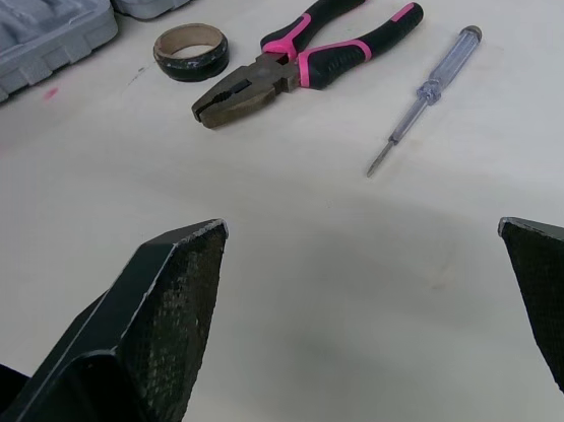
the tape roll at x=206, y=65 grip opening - 41 mm.
